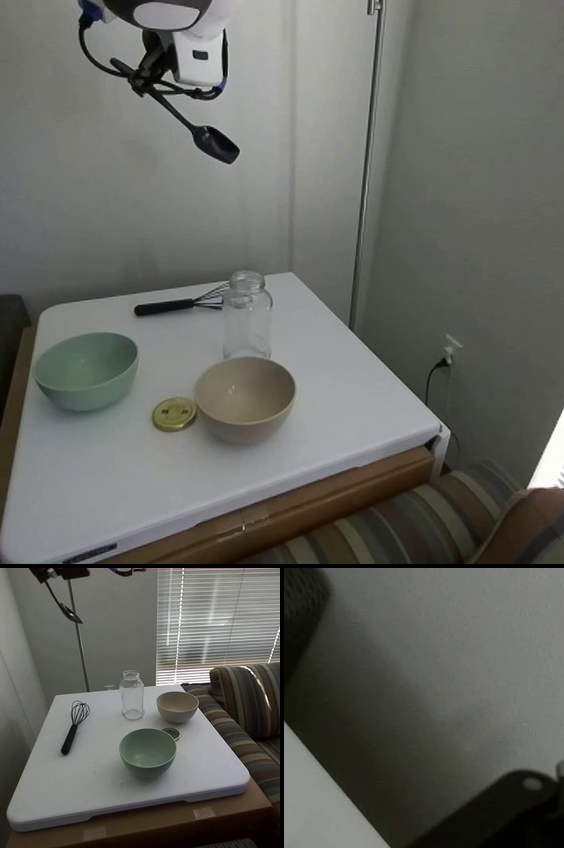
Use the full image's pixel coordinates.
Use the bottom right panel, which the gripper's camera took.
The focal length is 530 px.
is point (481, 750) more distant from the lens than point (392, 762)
no
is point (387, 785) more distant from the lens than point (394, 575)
yes
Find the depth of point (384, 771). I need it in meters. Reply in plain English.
From where the picture was taken, point (384, 771) is about 0.935 m away.
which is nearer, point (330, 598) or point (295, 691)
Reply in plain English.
Of point (295, 691) and point (330, 598), the one nearer the lens is point (330, 598).
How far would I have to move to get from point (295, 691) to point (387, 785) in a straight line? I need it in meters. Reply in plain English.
The segment joining point (295, 691) and point (387, 785) has a length of 0.237 m.
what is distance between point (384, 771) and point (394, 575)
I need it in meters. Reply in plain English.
Measured point to point, point (384, 771) and point (394, 575) are 0.349 m apart.
